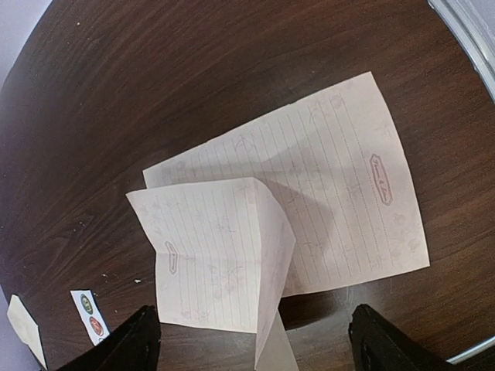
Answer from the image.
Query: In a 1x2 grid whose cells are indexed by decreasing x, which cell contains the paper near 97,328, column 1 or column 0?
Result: column 1
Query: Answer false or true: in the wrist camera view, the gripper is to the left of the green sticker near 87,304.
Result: false
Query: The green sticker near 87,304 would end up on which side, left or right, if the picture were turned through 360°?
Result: left
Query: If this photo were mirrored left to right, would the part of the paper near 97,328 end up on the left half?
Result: no
